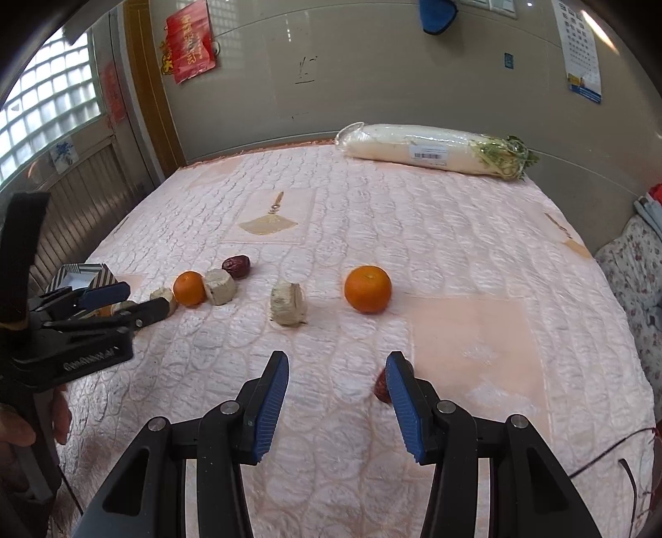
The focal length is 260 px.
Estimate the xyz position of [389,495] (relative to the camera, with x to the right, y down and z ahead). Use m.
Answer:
(0.031, 0.108, 0.103)

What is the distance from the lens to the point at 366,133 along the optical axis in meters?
0.35

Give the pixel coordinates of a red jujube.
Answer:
(382, 387)

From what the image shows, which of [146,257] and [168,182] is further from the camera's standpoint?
[168,182]

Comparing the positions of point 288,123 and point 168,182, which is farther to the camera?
point 288,123

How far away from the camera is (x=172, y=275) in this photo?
0.25 meters

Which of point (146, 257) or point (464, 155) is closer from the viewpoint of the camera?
point (146, 257)

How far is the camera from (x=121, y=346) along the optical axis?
11.0cm

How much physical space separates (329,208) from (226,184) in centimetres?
23.9

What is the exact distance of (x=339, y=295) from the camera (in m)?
0.20

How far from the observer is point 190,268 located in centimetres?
25.4

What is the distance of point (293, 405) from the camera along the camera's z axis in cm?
14.6

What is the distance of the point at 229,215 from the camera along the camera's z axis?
0.32 meters

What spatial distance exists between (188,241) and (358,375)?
0.27 m

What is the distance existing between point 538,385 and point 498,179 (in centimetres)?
34.0

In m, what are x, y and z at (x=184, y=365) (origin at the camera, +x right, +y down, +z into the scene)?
(-0.116, 0.056, 0.171)

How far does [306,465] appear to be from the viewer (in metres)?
0.12

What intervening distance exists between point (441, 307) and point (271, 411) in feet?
0.48
